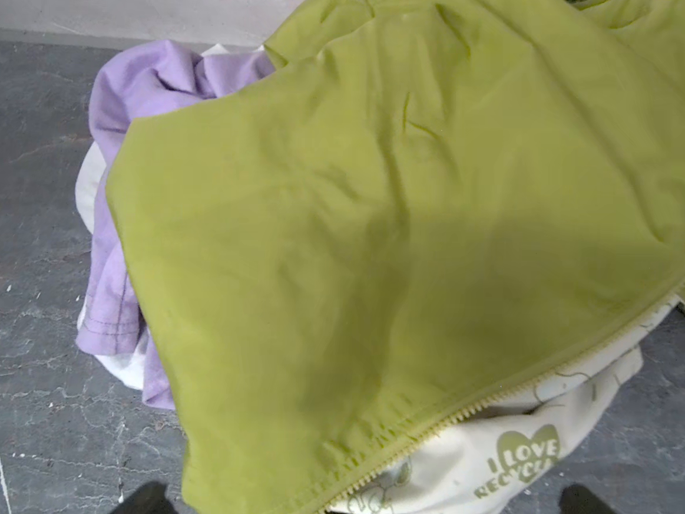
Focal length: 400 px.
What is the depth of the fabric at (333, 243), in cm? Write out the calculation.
Actual span ~ 30.1 cm
Endpoints: (158, 350), (640, 58)
Span in pixels = sqrt((640 - 158)**2 + (350 - 58)**2) = 564 px
Depth = focal length * actual span / span in pixels = 400 * 30.1 / 564 = 21.3 cm
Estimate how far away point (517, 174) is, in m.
0.209
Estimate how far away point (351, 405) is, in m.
0.209
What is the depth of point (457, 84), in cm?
23.2
